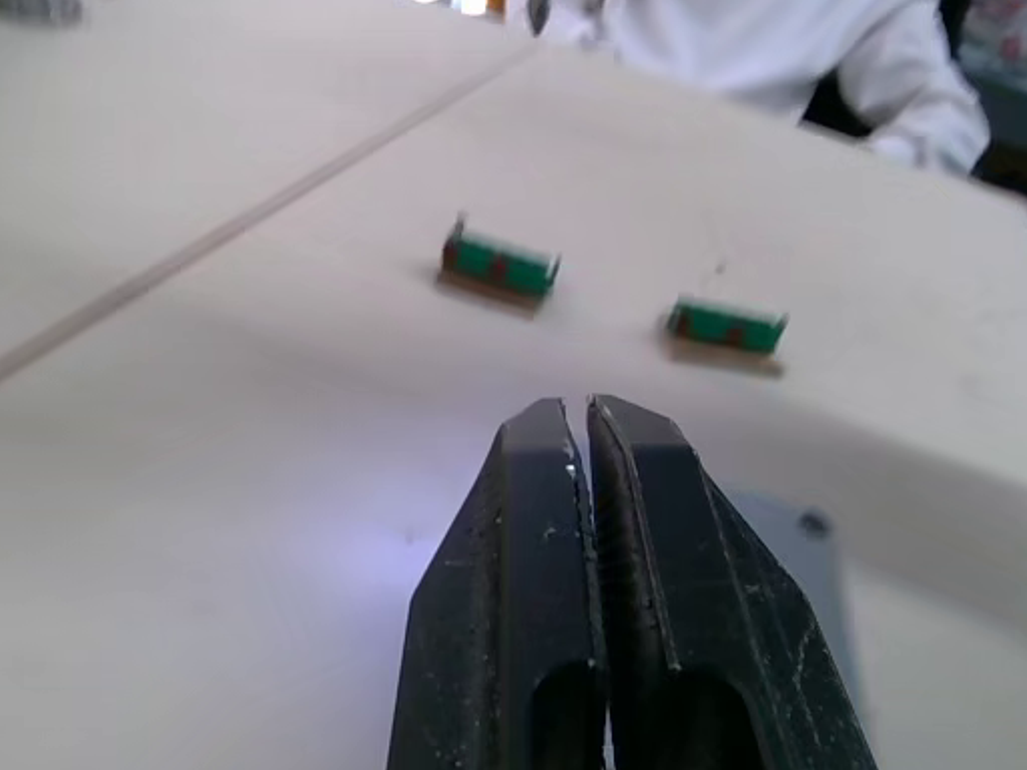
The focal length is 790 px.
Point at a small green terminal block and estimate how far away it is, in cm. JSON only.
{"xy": [699, 321], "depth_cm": 33.0}
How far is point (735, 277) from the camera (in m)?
0.392
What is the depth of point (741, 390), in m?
0.317
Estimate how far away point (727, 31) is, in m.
0.918
